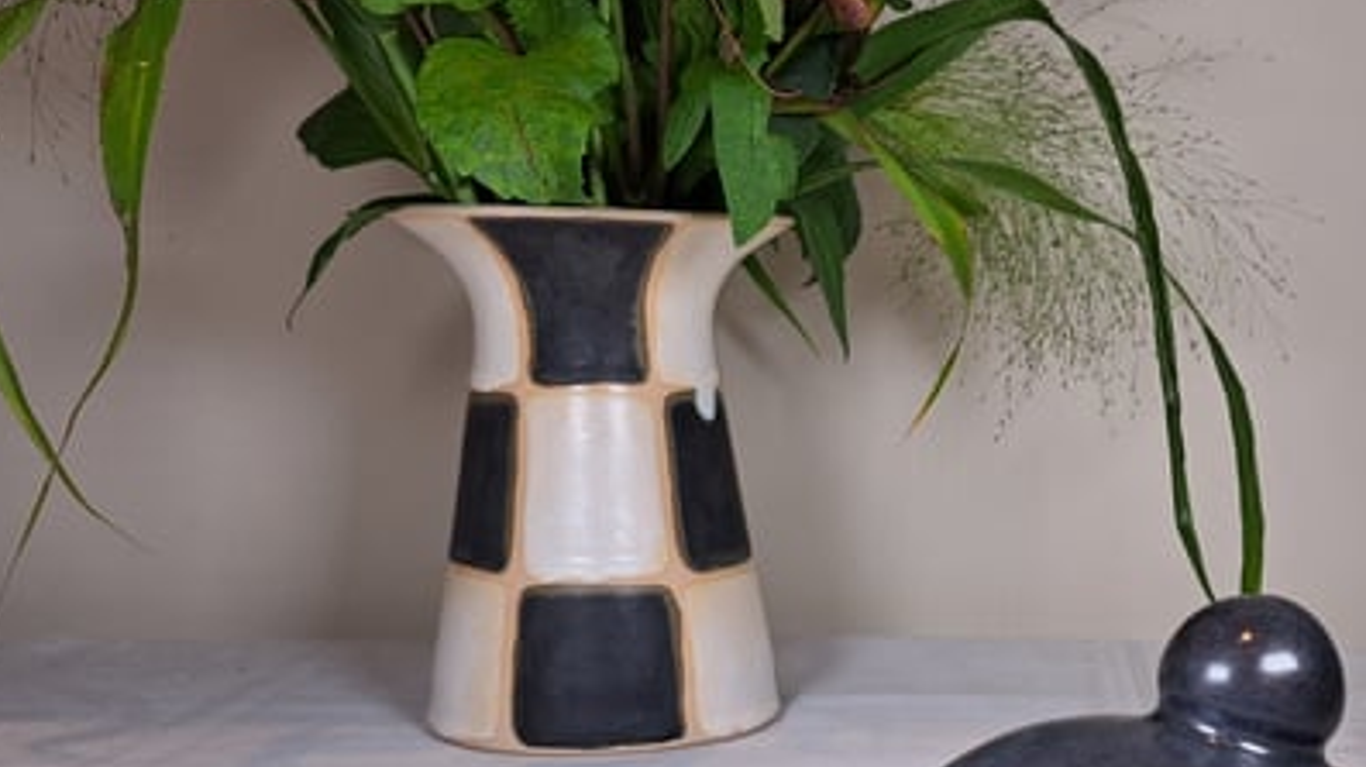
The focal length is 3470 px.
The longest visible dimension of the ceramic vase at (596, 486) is one hundred seventy-five millimetres.
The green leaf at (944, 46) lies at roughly one thousand one hundred fifty-six millimetres from the camera.
